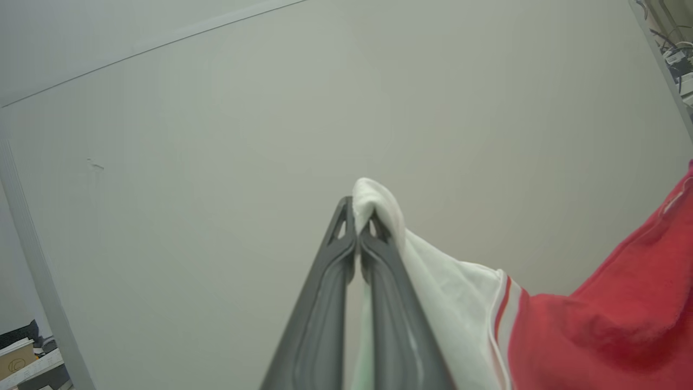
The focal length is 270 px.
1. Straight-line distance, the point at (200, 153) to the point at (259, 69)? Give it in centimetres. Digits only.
15.9
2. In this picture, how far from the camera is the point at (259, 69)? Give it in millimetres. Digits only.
408
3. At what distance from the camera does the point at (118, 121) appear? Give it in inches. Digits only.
15.7
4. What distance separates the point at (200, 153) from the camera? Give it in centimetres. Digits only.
39.8
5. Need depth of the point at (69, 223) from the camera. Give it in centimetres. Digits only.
38.6
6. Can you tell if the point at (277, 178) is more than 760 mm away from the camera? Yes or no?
No.
